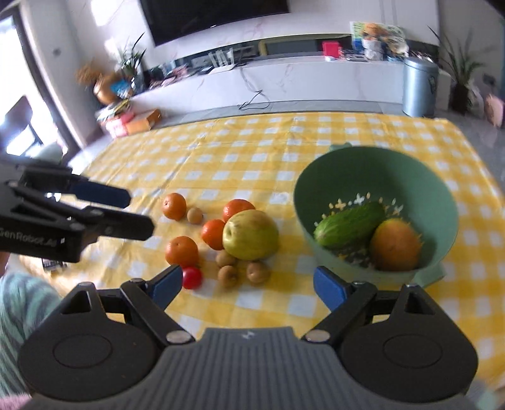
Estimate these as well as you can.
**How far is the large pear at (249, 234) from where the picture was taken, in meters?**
0.262 meters

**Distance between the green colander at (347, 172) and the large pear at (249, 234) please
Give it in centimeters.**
16.7 centimeters

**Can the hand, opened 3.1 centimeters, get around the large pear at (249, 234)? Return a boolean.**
false

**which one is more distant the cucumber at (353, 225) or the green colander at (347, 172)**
the green colander

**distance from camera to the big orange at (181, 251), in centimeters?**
30.0 centimeters

